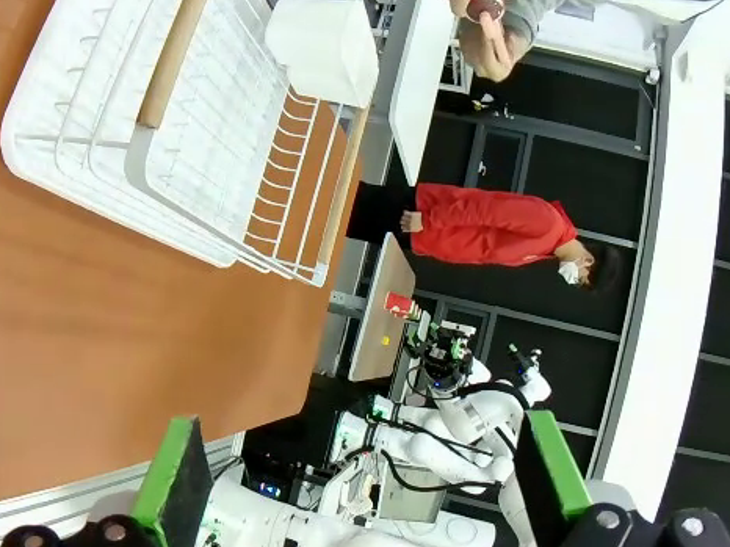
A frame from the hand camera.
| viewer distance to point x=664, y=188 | 3.284 meters |
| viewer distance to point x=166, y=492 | 0.105 meters |
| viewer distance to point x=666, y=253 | 3.242 meters |
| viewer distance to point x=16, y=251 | 0.360 meters |
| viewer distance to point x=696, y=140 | 3.271 meters |
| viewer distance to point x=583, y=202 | 3.676 meters |
